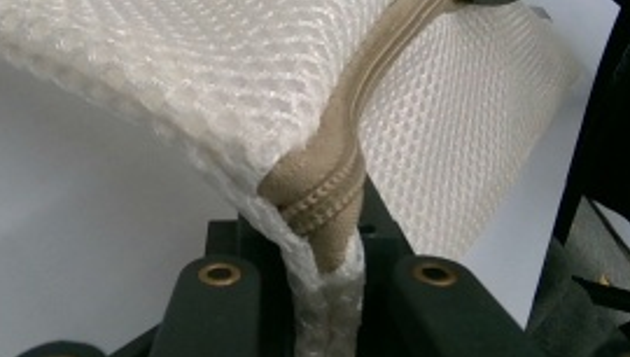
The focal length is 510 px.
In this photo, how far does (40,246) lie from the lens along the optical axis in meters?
0.10

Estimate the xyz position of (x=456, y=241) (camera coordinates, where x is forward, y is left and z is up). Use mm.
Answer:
(158, -41, -19)

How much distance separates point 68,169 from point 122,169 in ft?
0.04

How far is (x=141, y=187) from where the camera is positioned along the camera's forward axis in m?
0.11

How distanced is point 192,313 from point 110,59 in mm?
42

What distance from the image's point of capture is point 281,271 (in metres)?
0.08

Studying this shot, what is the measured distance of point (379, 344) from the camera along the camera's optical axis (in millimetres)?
79

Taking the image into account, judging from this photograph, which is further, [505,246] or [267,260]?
[505,246]

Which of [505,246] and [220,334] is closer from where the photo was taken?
[220,334]

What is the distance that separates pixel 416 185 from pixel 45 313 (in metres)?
0.10

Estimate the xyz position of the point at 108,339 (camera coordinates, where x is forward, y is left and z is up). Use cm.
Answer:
(9.9, 4.2, -3.3)

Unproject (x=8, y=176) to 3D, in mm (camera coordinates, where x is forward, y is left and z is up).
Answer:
(103, 67, 0)

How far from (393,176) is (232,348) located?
0.318ft

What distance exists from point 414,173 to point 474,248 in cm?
3.9

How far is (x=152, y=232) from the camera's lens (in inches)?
4.39

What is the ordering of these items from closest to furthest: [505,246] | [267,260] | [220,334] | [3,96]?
[220,334] < [267,260] < [3,96] < [505,246]

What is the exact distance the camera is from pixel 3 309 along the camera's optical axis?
90 millimetres

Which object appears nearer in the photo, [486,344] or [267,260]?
[486,344]

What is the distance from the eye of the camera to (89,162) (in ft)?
0.38

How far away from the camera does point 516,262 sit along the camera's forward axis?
183mm

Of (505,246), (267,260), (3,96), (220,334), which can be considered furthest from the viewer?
(505,246)

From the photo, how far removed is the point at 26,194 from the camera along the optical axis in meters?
0.10
